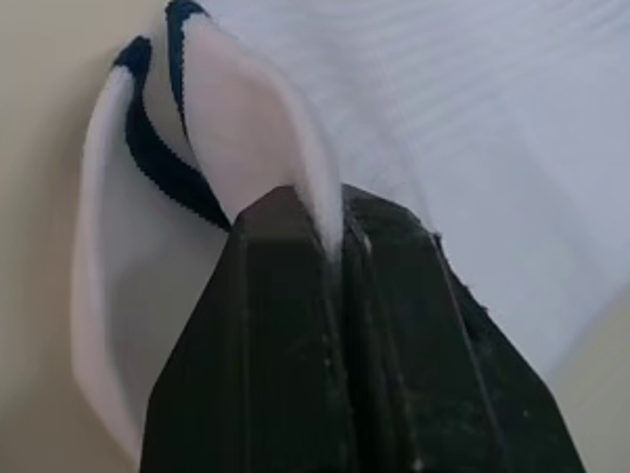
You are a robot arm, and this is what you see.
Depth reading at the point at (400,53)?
15.3 cm
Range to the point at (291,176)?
9.4 cm
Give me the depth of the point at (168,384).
6.7 cm
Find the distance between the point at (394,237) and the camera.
7.8 cm
